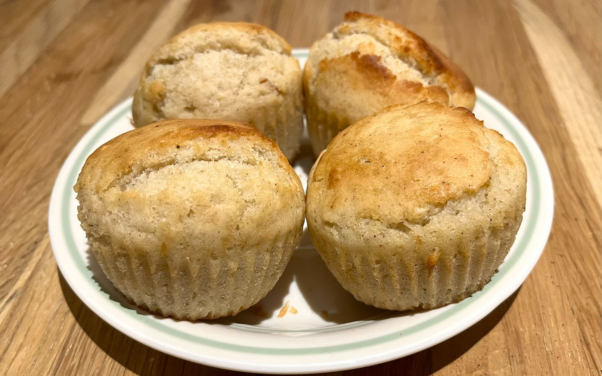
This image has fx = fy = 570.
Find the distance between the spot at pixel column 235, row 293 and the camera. 193mm.
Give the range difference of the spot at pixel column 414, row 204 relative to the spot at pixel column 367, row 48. -62mm.
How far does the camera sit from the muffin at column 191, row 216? 175mm.
